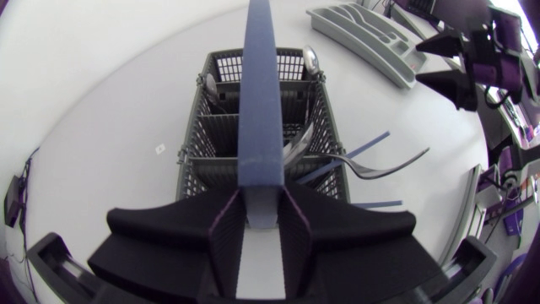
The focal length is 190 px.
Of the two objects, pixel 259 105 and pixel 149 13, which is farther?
pixel 149 13

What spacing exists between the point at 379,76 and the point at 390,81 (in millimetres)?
33

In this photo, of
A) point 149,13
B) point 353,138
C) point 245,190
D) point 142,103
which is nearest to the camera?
point 245,190

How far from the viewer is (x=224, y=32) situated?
48.9 cm

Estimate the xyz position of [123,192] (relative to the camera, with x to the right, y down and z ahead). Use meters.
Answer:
(-0.244, 0.097, 0.262)

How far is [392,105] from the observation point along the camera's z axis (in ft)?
1.14

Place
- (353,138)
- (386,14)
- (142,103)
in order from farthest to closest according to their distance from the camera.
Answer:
(386,14) → (142,103) → (353,138)

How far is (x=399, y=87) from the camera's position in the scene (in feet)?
1.23

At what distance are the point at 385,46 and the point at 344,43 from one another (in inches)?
4.65

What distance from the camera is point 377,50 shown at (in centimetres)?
42.3

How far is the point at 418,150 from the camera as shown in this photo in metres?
0.29

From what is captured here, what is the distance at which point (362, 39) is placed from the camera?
443mm

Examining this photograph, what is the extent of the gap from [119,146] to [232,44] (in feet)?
1.20

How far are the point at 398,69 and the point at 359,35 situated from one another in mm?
149

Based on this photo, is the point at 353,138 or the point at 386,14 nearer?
the point at 353,138

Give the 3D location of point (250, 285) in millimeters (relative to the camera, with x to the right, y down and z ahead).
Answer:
(-16, 198, 200)

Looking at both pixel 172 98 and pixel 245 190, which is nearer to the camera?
pixel 245 190

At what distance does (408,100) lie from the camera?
0.36 m

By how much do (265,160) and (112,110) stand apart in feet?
1.53

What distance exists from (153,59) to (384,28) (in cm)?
76.7

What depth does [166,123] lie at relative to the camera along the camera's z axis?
1.089 ft

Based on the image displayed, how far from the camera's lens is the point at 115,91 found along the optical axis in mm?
390

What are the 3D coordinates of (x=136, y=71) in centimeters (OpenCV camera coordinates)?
(-34.9, -18.4, 42.4)
